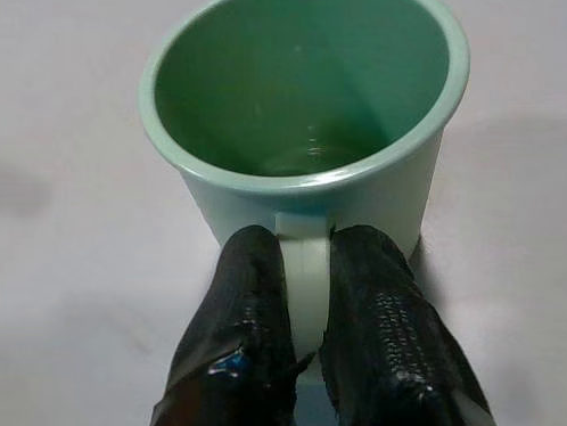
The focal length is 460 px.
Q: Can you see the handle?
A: Yes
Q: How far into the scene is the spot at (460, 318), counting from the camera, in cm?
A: Approx. 16.4 centimeters
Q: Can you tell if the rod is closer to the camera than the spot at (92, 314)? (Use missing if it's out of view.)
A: missing
